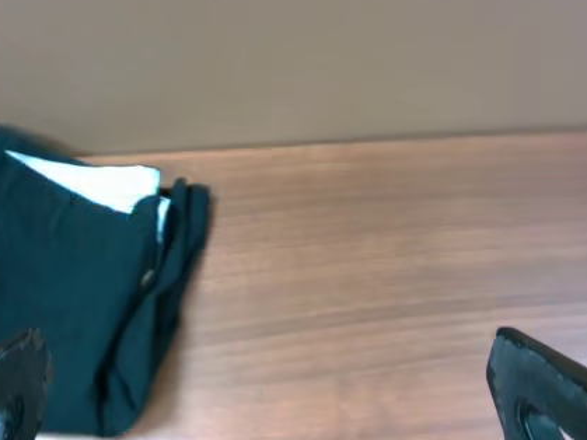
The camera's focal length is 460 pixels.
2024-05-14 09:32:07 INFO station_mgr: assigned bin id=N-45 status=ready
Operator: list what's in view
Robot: dark fabric with a pale patch, wood-look surface, plain wall or panel, dark gripper tips
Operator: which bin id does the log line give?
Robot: The log line gives bin id N-45.
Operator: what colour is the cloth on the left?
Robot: very dark, black or dark teal
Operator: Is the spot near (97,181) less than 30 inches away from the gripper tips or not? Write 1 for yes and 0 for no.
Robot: 1
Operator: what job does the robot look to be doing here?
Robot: It looks like handling or folding a piece of clothing, though the photo alone doesn't confirm which.
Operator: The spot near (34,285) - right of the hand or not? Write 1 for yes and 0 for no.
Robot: 0
